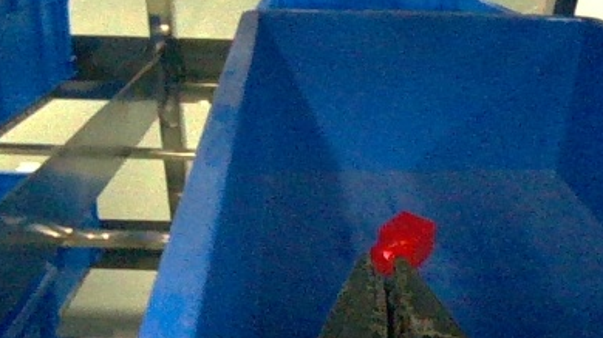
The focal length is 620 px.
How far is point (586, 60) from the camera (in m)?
0.614
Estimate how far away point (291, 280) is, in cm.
48.8
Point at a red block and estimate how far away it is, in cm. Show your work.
Location: (404, 238)
Opposite edges: (378, 235), (430, 256)
Size in pixels = sqrt((430 - 378)**2 + (256 - 235)**2) = 56 px
Real size ~ 4.9 cm
Depth = focal length * real size / size in pixels = 620 * 4.9 / 56 = 54.2 cm
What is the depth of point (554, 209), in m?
0.598
